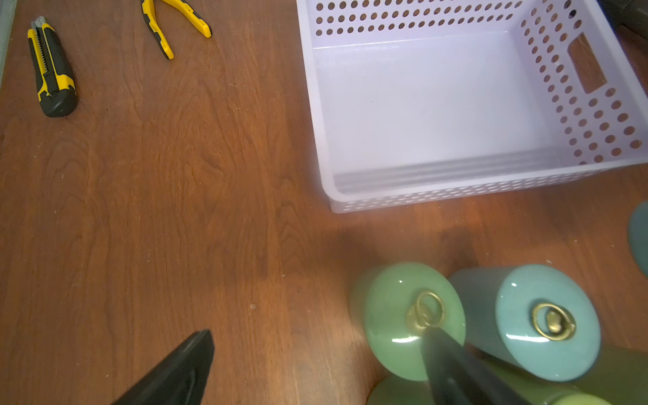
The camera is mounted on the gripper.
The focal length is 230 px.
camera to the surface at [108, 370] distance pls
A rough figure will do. Approximately 23 cm.
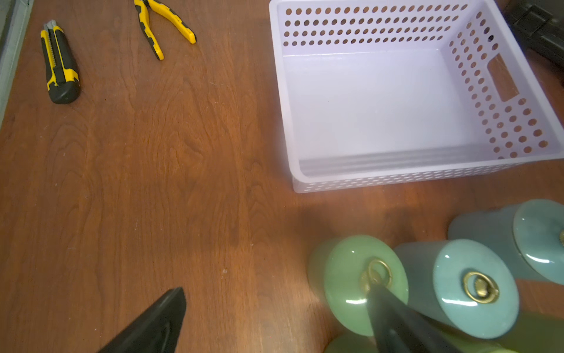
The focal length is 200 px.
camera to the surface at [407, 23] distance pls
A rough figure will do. Approximately 32 cm.
